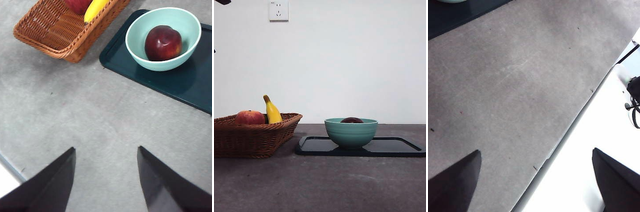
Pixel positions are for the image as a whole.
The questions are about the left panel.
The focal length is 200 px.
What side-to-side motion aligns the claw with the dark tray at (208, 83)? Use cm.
16.8 cm right
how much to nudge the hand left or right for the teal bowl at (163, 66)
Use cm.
9.0 cm right
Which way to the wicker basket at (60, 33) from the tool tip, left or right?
left
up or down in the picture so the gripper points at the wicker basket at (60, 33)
up
